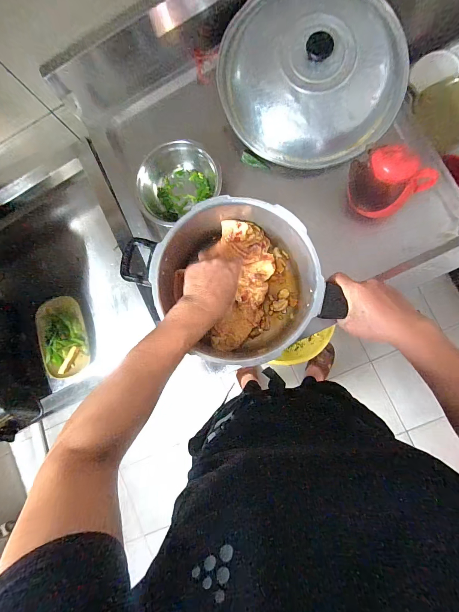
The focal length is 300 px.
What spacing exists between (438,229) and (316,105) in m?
0.305

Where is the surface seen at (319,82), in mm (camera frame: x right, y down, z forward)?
(153, -383, 511)

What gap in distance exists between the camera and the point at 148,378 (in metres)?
0.336

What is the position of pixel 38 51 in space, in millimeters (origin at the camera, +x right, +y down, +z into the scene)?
(-333, -443, 520)

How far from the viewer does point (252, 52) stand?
0.529 m

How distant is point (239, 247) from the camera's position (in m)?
0.505

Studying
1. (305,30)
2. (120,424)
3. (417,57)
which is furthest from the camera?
(417,57)

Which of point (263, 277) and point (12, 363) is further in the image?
point (12, 363)

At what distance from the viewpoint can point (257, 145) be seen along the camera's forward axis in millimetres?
567

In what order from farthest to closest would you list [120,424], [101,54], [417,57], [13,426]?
[417,57], [13,426], [101,54], [120,424]

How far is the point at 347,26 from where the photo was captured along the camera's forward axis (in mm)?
505

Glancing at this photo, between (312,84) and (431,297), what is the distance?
3.969ft

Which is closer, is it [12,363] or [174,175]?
[174,175]

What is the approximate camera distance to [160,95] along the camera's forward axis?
0.635 m

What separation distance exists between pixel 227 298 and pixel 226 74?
445 mm

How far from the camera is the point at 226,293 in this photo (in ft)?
1.346

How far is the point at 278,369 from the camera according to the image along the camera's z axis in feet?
4.318

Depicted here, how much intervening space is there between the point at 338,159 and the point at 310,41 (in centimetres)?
18.8

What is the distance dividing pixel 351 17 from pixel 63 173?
2.270 feet

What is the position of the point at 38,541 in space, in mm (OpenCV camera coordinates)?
(-143, 177, 224)

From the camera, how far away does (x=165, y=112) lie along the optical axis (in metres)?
0.651

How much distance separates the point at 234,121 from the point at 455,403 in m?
0.579

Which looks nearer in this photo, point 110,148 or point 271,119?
point 271,119
